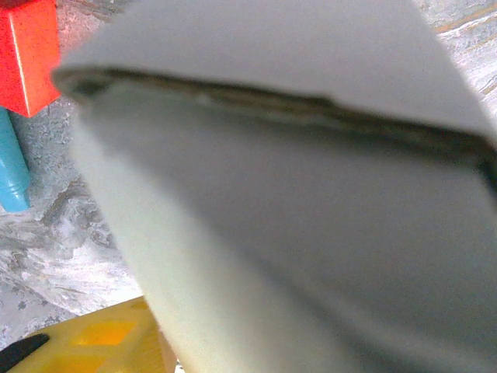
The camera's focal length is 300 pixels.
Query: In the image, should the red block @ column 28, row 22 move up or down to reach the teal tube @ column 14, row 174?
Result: down
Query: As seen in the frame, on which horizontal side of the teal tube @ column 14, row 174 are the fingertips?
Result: right
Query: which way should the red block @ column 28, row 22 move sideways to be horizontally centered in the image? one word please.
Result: right
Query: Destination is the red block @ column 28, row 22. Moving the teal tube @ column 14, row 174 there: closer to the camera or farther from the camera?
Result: closer
